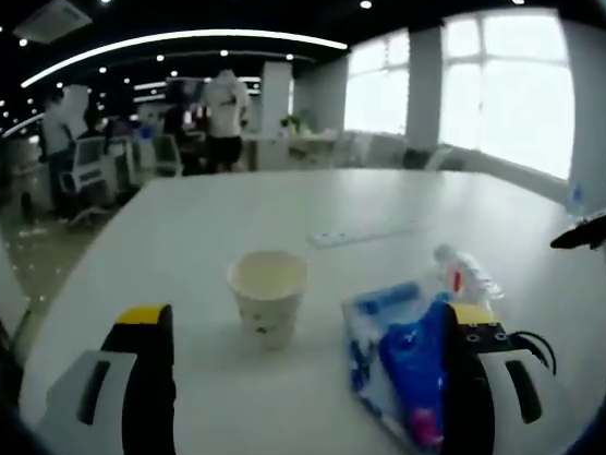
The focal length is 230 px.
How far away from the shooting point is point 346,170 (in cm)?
102.8

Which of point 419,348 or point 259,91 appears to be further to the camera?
point 259,91

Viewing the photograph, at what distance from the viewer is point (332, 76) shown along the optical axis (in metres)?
4.253

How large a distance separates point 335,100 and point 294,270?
5.018 m

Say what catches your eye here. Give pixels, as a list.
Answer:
- blue-printed clear plastic packet (400, 363)
- crumpled clear plastic bottle (467, 273)
- coiled black cable (532, 347)

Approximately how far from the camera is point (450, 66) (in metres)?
1.837

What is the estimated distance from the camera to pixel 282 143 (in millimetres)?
2951

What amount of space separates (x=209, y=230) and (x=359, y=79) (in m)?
4.320

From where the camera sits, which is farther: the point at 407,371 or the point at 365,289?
the point at 365,289

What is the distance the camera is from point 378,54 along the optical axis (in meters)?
2.930

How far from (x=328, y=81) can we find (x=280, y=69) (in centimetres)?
125.0

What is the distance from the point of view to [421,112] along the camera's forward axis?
2.469m

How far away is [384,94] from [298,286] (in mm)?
3865

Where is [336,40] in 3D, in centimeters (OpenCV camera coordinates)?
(64.0, -356.7, 336.4)

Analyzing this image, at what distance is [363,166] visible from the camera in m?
2.301

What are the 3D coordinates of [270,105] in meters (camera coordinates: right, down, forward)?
(-0.772, -2.866, 4.894)

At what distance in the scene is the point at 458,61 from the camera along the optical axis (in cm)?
171.3

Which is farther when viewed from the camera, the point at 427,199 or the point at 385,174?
the point at 385,174
